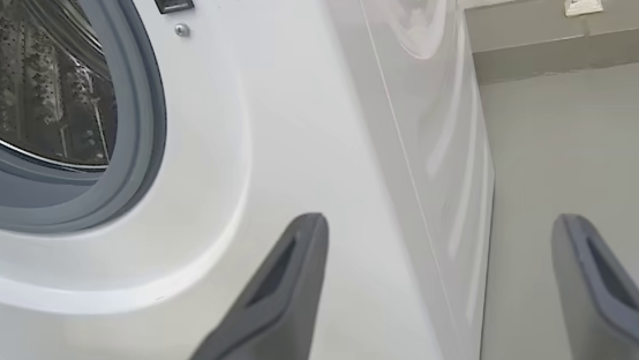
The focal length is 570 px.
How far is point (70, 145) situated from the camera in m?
0.603

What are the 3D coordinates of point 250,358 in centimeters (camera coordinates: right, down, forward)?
(-0.8, 2.3, 7.6)

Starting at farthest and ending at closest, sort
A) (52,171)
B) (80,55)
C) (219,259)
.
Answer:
(80,55), (52,171), (219,259)

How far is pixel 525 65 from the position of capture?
3.308 ft

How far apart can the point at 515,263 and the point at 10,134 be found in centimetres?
56.5

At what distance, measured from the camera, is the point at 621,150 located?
794 mm

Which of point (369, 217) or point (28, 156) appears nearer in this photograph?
point (369, 217)

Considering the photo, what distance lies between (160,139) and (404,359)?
0.828 ft

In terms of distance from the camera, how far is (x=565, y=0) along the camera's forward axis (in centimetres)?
103.4

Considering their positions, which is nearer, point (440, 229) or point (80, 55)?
point (440, 229)

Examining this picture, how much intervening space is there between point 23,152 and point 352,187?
0.363m

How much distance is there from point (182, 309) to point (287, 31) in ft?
0.913

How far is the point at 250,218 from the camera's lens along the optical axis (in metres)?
0.407

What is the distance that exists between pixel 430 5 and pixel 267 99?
236mm

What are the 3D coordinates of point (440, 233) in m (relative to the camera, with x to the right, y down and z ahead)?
(0.103, 0.046, 0.474)

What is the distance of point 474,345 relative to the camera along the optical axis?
55.9 cm

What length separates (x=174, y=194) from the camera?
0.444 m

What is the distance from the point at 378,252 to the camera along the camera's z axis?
0.394m

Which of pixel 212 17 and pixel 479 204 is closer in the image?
pixel 212 17

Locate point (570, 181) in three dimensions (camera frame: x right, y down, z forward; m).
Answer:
(0.365, 0.005, 0.777)

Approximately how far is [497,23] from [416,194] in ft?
2.524

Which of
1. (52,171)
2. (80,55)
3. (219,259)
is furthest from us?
(80,55)

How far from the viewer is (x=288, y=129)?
0.351 metres
